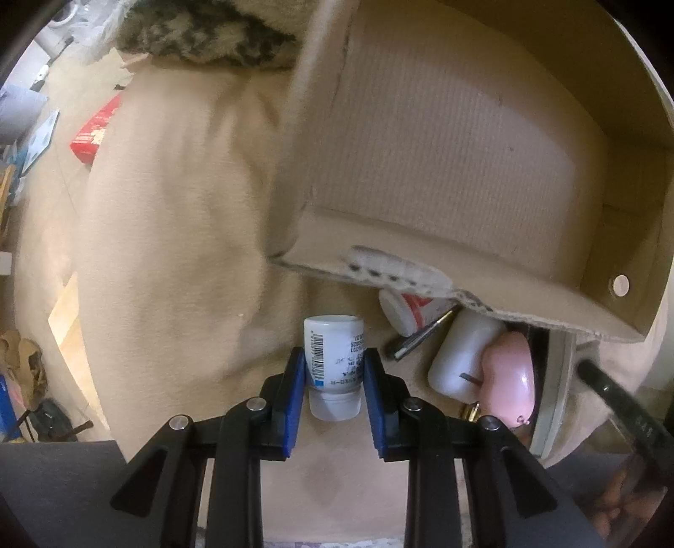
(1) Give an estimate of the distance between the pink case @ (505,371) and the open cardboard box @ (442,139). Round it.
Solution: Roughly 13 centimeters.
(2) Can you tell how far the pink case @ (505,371) is from the camera? Round it.
Solution: The camera is 11 centimeters from the pink case @ (505,371).
(3) Out of the spot at (400,169) and the small white bottle @ (334,332), which is closer in?
Solution: The small white bottle @ (334,332) is closer to the camera.
(4) What's the length of the vector from the small white bottle @ (334,332) to the tan bed cover @ (168,210)? Round it.
Solution: Close to 11 centimeters.
